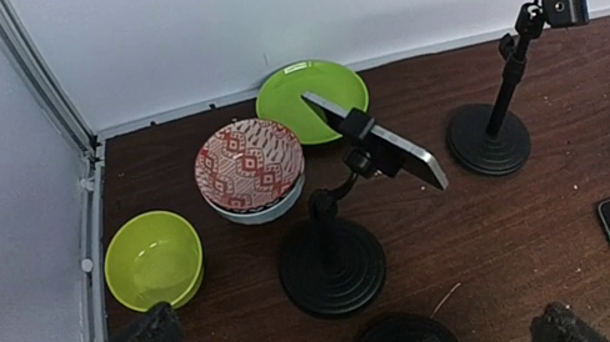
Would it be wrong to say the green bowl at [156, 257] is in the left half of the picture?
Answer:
No.
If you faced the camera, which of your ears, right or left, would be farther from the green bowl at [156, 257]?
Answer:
Left.
